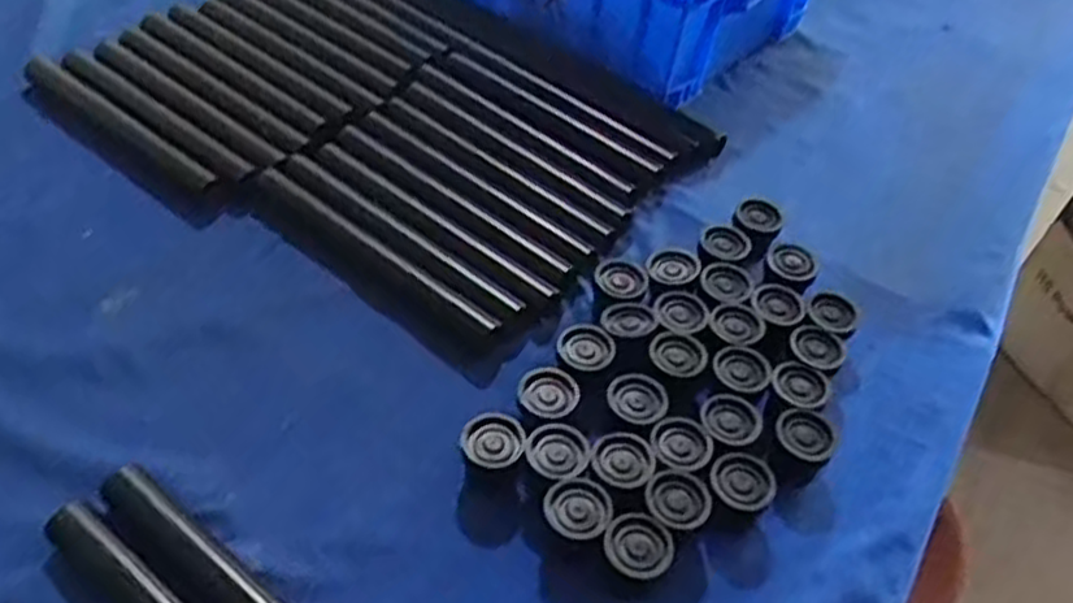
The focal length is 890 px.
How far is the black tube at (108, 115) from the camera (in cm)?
66.1
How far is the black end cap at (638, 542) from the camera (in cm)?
45.9
